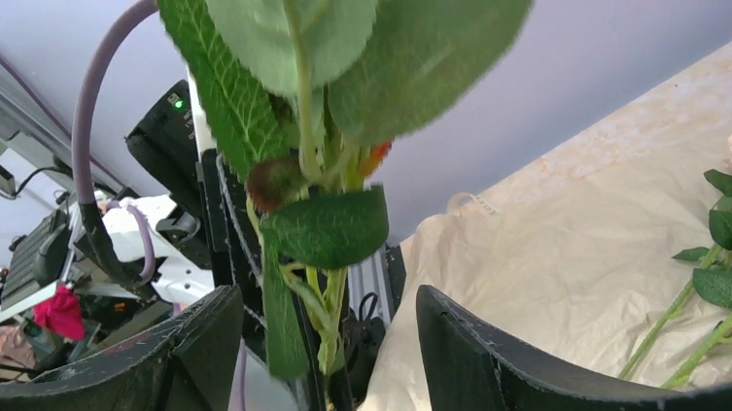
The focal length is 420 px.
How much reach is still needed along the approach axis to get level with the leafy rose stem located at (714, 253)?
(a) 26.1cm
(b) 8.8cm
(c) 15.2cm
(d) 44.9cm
c
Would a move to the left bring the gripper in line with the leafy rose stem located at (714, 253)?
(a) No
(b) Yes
a
